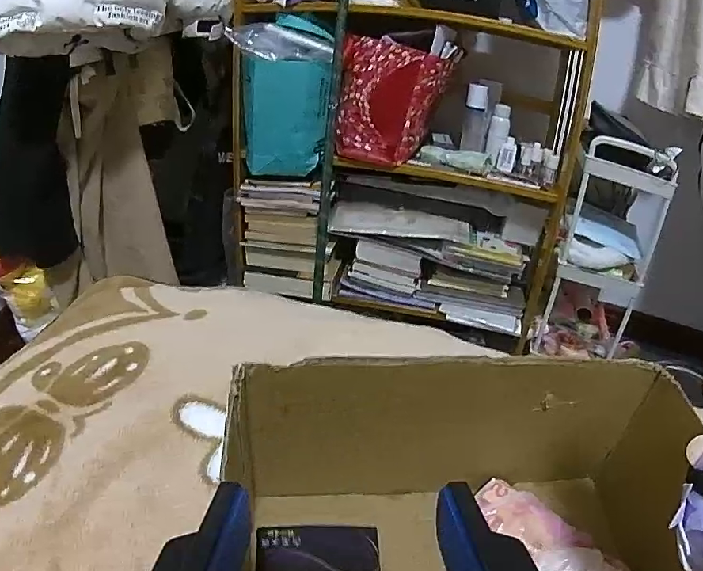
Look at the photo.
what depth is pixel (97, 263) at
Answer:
100.5 cm
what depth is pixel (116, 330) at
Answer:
44.0 cm
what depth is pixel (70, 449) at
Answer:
29.3 cm
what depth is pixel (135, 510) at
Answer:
25.0 cm
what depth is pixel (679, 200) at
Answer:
106.9 cm
